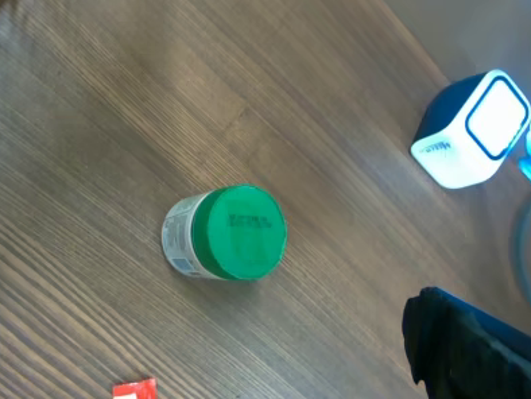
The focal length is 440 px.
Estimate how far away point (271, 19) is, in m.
0.47
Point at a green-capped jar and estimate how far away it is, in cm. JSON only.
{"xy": [225, 225], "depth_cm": 29.6}
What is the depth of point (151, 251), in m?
0.35
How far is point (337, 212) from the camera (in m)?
0.46
